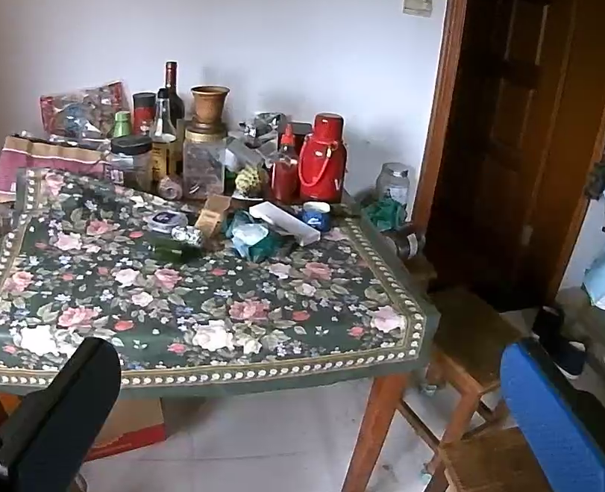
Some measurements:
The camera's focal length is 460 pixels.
From this vantage point, how far off is the point at (512,260)? Use cm. Format: JSON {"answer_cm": 212}
Compute the depth of the point at (409,167) in camera coordinates. Use cm. Format: JSON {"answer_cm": 144}
Estimate how far from the lens the point at (142,14) is. Use cm. Format: JSON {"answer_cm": 105}
Does the point at (320,476) appear deeper in the image than the point at (319,219)? Format: JSON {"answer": true}
I'd like the distance from the camera to the point at (59,205). Use cm. Format: JSON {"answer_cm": 82}
